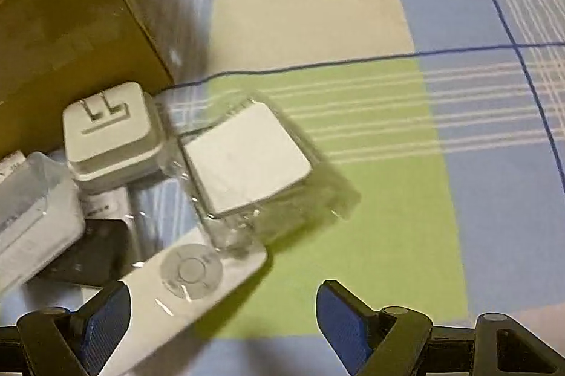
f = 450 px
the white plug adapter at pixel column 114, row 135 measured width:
2.4 inches.
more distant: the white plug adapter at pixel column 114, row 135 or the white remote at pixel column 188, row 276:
The white plug adapter.
